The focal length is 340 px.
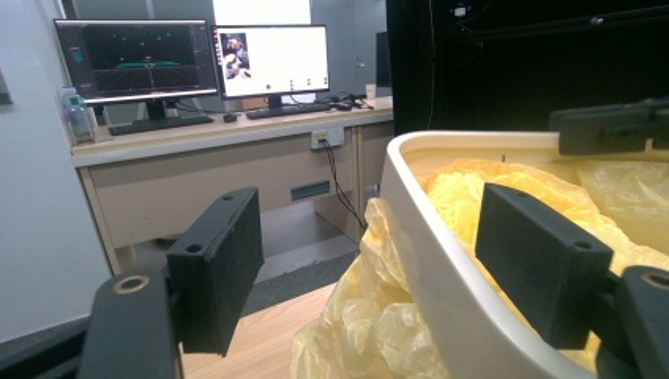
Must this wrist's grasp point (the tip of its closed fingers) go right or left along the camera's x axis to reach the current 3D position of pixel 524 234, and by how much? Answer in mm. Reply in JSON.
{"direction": "right", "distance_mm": 35}

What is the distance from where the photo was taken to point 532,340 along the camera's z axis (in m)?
0.064

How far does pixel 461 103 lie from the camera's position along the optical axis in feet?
4.920

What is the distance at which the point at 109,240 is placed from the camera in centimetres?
134.0

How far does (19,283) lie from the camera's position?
1.213 metres

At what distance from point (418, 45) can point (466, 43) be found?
0.191 metres

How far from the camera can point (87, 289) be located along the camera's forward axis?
4.346 feet

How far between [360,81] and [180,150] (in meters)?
4.026

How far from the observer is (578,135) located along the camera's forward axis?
7.77 inches

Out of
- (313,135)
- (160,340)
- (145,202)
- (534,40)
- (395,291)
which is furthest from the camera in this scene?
(313,135)

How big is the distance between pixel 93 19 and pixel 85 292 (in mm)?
1142

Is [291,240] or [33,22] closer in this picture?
[33,22]

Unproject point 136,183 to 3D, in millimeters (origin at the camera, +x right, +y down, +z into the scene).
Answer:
(-773, -19, 1330)

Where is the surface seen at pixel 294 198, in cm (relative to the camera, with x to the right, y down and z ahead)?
(-19.5, 4.6, 167.9)

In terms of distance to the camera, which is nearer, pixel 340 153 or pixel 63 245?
pixel 63 245

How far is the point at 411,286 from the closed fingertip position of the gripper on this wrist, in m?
0.030

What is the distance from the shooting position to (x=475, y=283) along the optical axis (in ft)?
0.257

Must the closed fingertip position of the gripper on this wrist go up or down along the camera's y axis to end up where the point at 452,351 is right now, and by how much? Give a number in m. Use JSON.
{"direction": "down", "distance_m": 0.033}

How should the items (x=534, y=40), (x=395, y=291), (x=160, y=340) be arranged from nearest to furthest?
(x=160, y=340), (x=395, y=291), (x=534, y=40)

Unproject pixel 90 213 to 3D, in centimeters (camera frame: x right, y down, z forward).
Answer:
(-91.5, 9.5, 127.5)

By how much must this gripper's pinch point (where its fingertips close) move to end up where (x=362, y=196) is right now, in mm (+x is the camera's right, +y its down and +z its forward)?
(141, 35, 1740)

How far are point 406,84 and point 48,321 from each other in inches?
66.84

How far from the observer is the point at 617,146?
19.0 cm

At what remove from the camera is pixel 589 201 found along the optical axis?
175 mm

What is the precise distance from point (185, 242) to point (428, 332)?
6.8 cm

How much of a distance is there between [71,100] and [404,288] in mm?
1468

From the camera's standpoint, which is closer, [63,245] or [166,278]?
[166,278]
